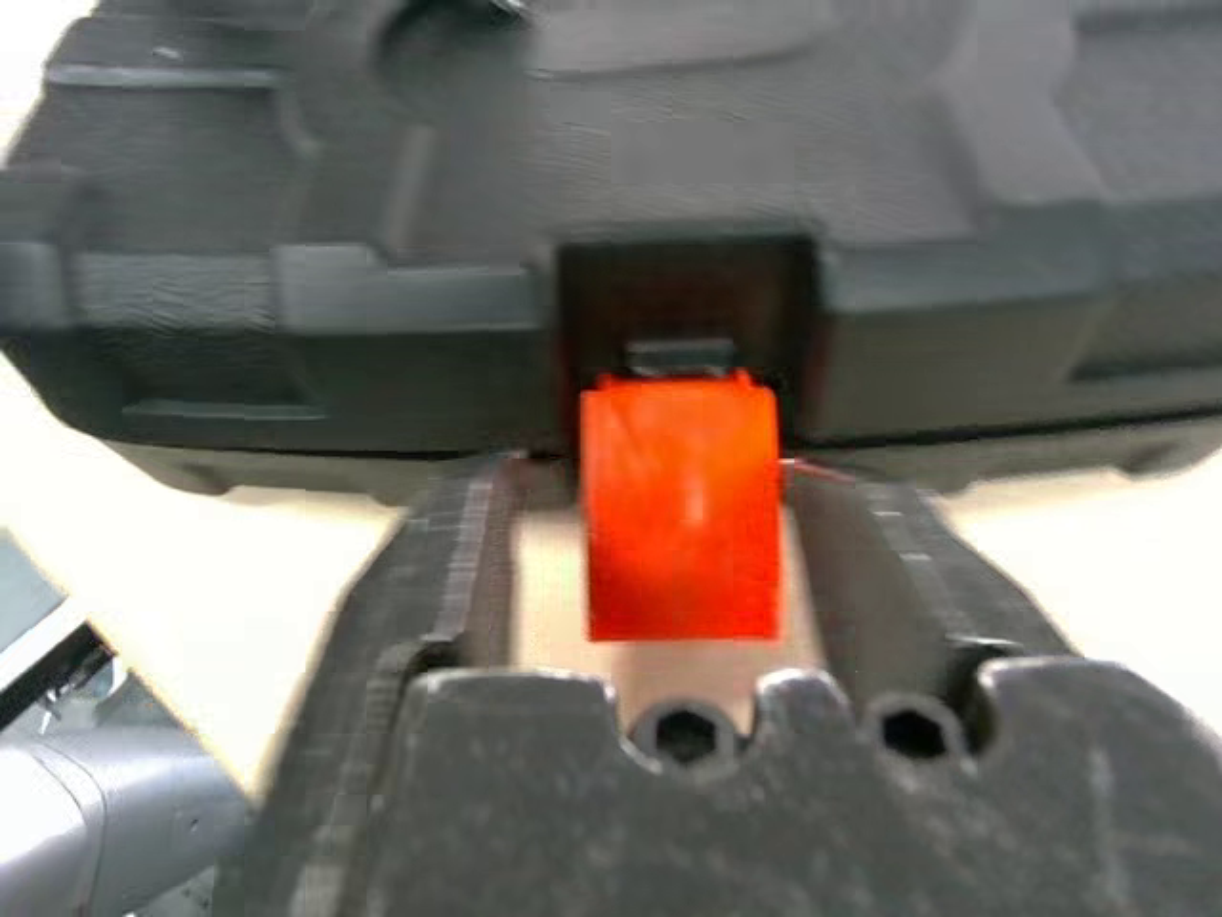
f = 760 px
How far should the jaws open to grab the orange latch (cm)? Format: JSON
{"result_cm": 2.7}
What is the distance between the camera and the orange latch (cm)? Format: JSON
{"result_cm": 10.5}
